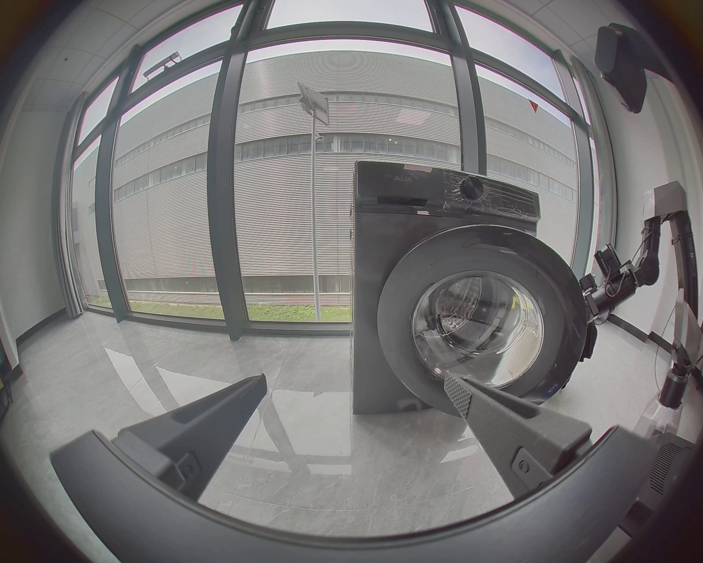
The estimated depth of the spot at (196, 233) from the camera is 1.035 meters.
The estimated depth of the spot at (377, 116) from the camera is 0.879 meters.
The estimated depth of the spot at (243, 284) from the camera is 1.158 meters.
The estimated depth of the spot at (378, 345) from the camera is 0.525 meters.
The estimated depth of the spot at (315, 387) from the camera is 0.782 meters.
The estimated depth of the spot at (252, 274) from the camera is 1.142 meters.
The camera is separated from the spot at (304, 278) by 1.162 meters.
